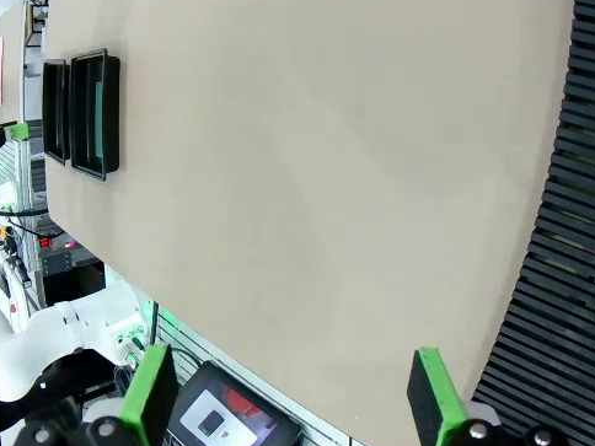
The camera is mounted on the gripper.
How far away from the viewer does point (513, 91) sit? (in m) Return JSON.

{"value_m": 0.247}

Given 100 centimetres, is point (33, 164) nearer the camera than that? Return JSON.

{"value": false}

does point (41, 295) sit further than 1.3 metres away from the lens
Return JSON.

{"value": true}

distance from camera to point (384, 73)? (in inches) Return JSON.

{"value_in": 12.1}

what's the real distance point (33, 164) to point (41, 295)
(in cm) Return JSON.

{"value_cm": 79.1}

